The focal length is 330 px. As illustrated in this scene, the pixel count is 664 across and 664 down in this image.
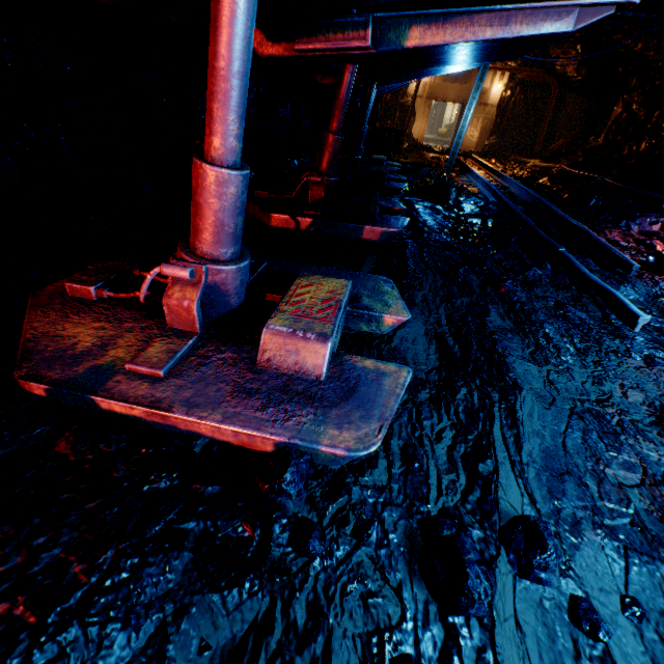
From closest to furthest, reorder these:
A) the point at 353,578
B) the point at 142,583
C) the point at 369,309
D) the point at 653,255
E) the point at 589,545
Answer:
the point at 142,583, the point at 353,578, the point at 589,545, the point at 369,309, the point at 653,255

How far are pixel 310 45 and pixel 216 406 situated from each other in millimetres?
3135

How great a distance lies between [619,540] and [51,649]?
1.82 meters

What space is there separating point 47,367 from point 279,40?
129 inches

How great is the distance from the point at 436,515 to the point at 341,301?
1.16 meters

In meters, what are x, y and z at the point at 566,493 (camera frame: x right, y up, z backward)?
(0.99, -0.68, -1.39)

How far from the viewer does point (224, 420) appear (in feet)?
4.35

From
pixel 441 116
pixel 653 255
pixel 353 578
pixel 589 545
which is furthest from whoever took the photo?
pixel 441 116

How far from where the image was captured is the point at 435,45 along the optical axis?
9.18 feet

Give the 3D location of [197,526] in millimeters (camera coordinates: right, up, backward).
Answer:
(-432, -626, -1068)

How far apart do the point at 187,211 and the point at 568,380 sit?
13.5 feet

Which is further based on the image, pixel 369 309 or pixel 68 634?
pixel 369 309

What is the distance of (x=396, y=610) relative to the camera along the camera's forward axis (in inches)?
38.4

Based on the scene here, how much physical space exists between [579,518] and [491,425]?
46 centimetres

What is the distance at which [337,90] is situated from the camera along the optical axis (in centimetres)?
373

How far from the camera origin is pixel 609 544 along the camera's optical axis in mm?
1246

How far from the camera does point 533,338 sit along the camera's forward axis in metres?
2.42

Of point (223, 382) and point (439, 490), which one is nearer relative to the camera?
point (439, 490)

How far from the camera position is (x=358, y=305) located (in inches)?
87.2

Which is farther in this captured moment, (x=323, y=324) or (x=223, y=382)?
(x=323, y=324)

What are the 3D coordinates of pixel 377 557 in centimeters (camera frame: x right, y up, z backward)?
(15, -73, -108)

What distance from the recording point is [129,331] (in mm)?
1738

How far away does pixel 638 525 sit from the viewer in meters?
1.32
